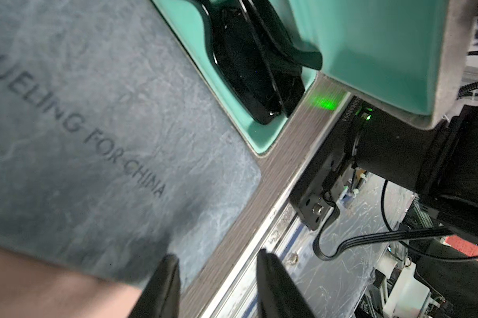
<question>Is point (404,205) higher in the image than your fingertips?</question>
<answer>Yes.</answer>
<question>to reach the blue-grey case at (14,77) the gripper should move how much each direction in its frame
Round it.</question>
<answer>Estimate: 4 cm left, 7 cm up and 1 cm back.</answer>
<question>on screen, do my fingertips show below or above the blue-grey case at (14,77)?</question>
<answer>The fingertips appear below the blue-grey case at (14,77) in the picture.</answer>
